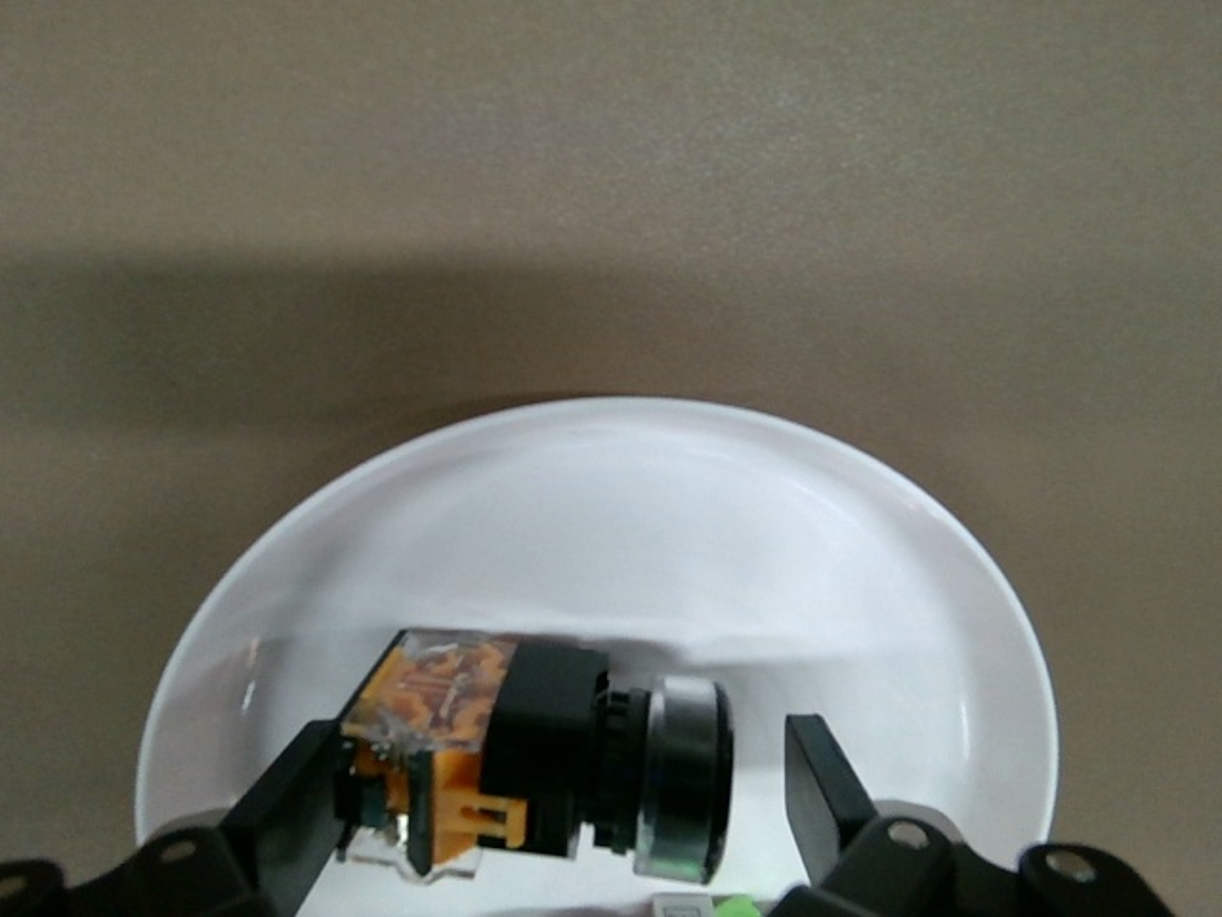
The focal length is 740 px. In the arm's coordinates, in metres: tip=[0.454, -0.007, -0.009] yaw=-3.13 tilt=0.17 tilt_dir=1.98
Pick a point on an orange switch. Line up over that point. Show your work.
Orange switch: at (535, 751)
Where the gripper would land: (566, 730)
Gap right in the image ≈ -0.005 m
Gap up in the image ≈ 0.025 m, after correcting for the viewing angle (in raw pixels, the point is below the landing spot)
Image right, in the arm's axes = (cos(yaw), sin(yaw)) = (cos(-3.13), sin(-3.13)) = (-1.000, -0.012)
Image up, in the arm's axes = (-sin(yaw), cos(yaw)) = (0.012, -1.000)
Move = gap right × image right + gap up × image up = -0.005 × (-1.000, -0.012) + 0.025 × (0.012, -1.000) = (0.005, -0.025) m
Goal = tip + move = (0.454, -0.007) + (0.005, -0.025) = (0.459, -0.032) m
Distance to move = √(0.005² + (-0.025)²) = 0.025 m
Lined up before moving (within 0.02 m)? 0.025 ≥ 0.02, so no
